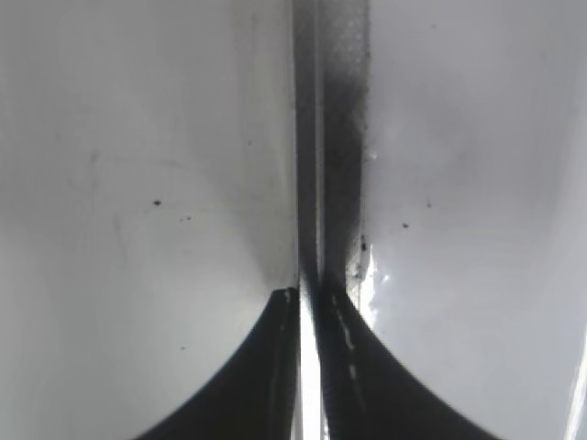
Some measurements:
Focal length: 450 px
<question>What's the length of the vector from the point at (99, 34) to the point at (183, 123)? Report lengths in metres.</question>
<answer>0.027</answer>
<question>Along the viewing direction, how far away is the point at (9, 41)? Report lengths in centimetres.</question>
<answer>10.6</answer>
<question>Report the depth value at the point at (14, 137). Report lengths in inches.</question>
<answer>4.6</answer>
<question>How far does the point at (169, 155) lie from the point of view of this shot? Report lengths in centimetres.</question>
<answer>11.7</answer>
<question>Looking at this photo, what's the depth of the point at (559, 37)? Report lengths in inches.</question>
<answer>4.1</answer>
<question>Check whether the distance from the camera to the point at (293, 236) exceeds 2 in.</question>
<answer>yes</answer>
